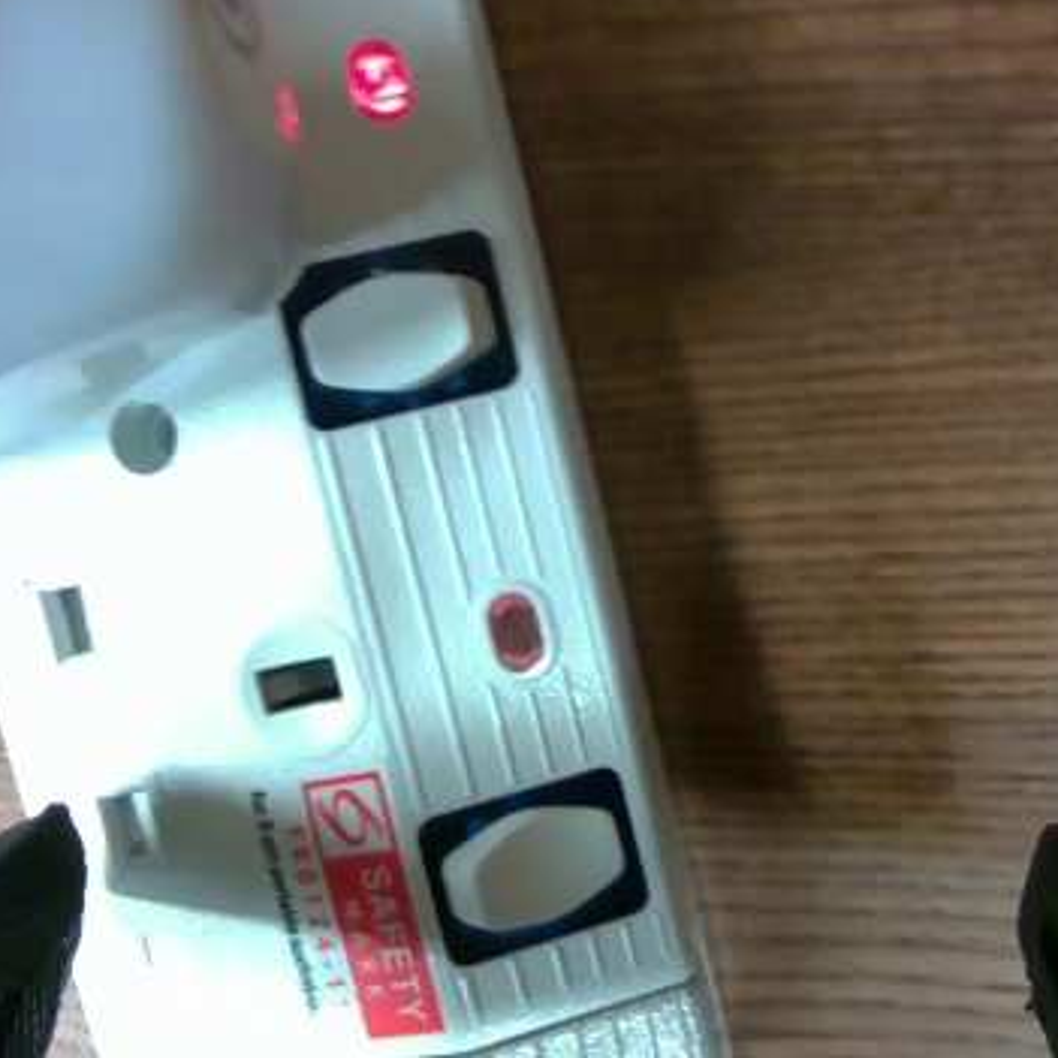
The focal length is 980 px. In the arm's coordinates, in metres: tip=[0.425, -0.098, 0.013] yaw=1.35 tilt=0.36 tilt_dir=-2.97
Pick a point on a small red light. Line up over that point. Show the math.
Small red light: pixel (378, 76)
Where the gripper would land: (552, 871)
Offset right in the image: about -0.017 m
Offset up in the image: about 0.075 m
Image right, in the arm's axes = (cos(yaw), sin(yaw)) = (cos(1.35), sin(1.35)) = (0.219, 0.976)
Image up, in the arm's axes = (-sin(yaw), cos(yaw)) = (-0.976, 0.219)
Move = offset right * image right + offset up * image up = -0.017 * (0.219, 0.976) + 0.075 * (-0.976, 0.219) = (-0.077, 0.000) m
Goal = tip + move = (0.425, -0.098) + (-0.077, 0.000) = (0.348, -0.098) m
Distance to move = sqrt((-0.077)^2 + 0.000^2) = 0.077 m
Lined up before the move (within 0.02 m)? 0.077 >= 0.02, so no
